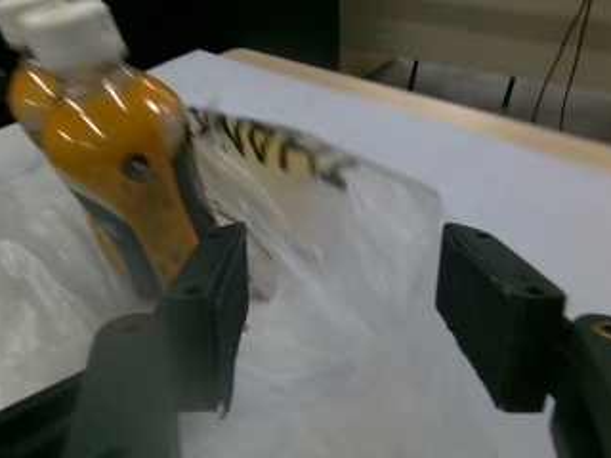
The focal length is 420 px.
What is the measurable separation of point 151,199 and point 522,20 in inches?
57.25

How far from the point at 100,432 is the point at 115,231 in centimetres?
15.0

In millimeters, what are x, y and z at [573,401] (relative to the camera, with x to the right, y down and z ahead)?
(42, 27, 64)

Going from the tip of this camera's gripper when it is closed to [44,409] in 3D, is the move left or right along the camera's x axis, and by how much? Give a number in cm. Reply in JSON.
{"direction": "left", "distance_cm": 4.6}

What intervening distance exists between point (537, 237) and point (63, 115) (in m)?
0.258

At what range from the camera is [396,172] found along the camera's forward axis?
0.322 meters

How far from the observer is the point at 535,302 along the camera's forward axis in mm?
69

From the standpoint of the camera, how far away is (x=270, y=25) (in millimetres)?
1147

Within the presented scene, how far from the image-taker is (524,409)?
7.5 cm

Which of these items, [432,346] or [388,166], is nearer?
[432,346]

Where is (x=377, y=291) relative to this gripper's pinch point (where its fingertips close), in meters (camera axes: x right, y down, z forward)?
(0.032, 0.029, 0.126)

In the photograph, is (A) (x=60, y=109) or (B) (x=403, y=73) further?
(B) (x=403, y=73)

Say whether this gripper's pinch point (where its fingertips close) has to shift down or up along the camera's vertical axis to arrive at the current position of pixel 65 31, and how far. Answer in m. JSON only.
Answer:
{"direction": "up", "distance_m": 0.074}

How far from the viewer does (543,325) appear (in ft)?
0.228

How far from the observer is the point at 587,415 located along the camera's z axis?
0.062 meters

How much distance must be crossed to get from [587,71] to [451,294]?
145.6 centimetres

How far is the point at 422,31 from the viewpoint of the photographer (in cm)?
148.8

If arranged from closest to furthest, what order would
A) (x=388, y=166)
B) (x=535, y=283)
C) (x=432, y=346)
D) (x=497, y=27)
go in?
1. (x=535, y=283)
2. (x=432, y=346)
3. (x=388, y=166)
4. (x=497, y=27)

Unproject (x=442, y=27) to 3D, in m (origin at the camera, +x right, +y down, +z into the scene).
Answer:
(0.476, -0.702, 1.436)

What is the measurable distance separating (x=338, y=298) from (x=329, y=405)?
0.063 metres

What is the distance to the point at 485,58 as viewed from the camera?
4.595ft

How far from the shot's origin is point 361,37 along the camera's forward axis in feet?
5.433

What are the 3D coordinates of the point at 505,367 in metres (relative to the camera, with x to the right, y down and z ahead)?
(0.036, 0.025, 0.073)

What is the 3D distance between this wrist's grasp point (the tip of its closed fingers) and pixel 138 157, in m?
0.095

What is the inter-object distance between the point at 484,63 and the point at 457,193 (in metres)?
1.347

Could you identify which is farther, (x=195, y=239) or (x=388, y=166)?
(x=388, y=166)

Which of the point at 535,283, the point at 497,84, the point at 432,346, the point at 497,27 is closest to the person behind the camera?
the point at 535,283
